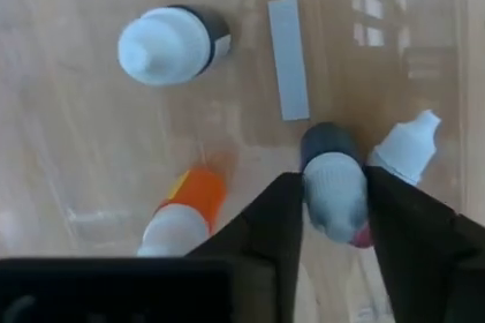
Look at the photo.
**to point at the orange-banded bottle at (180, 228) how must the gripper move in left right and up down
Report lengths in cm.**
4.3 centimetres to the left, 0.9 centimetres down

